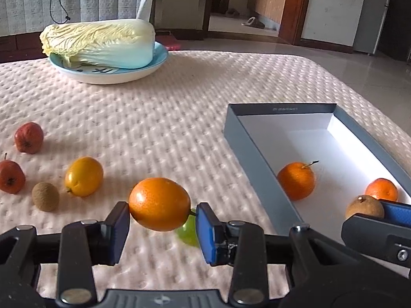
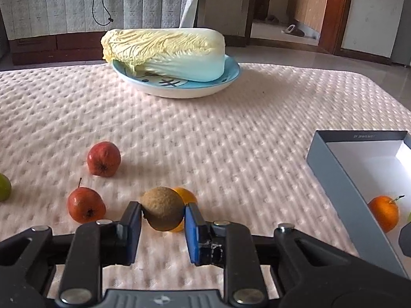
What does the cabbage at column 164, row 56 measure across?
75 millimetres.

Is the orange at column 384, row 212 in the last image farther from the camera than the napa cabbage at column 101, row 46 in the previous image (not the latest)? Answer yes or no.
No.

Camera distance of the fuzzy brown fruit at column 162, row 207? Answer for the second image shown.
142 millimetres.

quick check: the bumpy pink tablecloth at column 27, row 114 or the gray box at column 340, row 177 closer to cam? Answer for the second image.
The gray box.

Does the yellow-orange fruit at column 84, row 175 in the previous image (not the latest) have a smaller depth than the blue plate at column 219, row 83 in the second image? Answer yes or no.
Yes.

